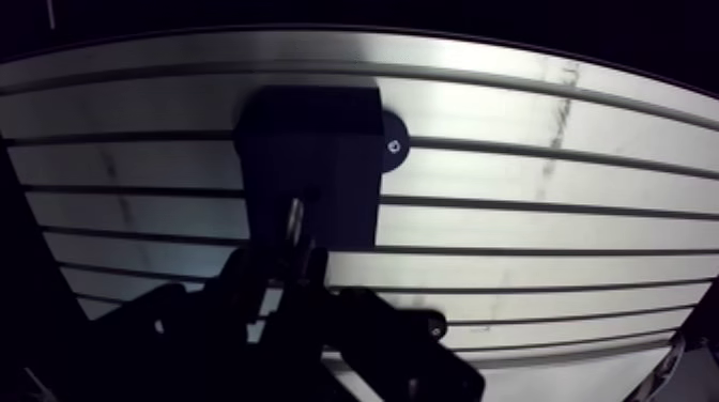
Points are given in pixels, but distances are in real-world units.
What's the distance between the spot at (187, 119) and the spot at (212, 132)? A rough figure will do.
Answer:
approx. 2 cm
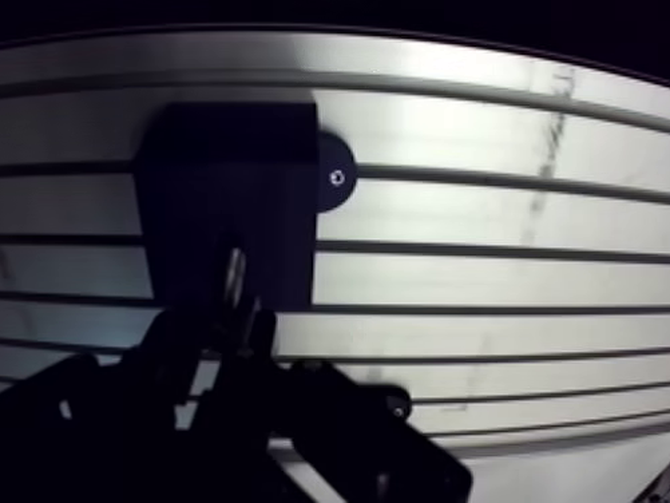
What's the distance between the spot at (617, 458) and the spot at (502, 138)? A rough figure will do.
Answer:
approx. 42 cm
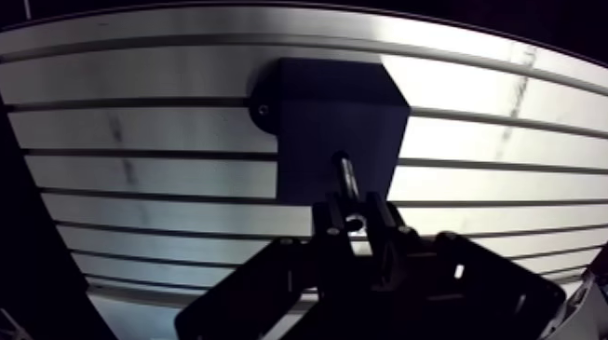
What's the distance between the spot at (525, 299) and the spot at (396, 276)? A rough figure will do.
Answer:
approx. 5 cm
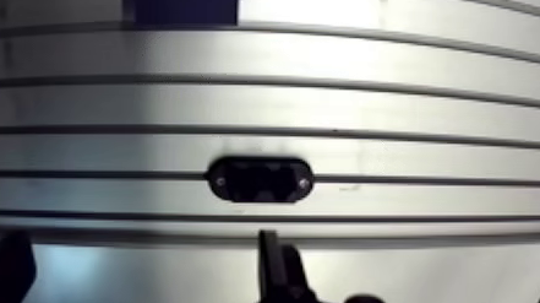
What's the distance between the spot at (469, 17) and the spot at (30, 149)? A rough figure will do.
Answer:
approx. 45 cm
